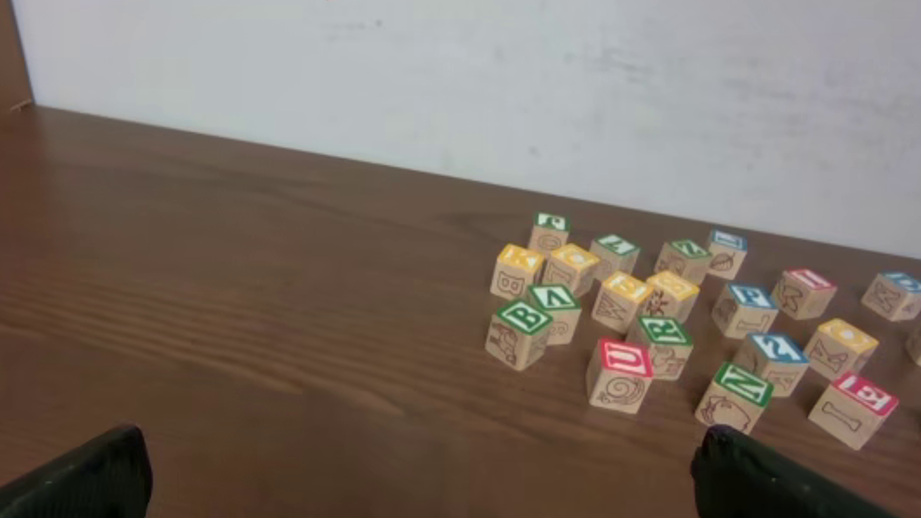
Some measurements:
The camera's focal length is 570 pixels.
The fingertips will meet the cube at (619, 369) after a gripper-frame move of 11.9cm to the right, 13.1cm down and 19.9cm forward.
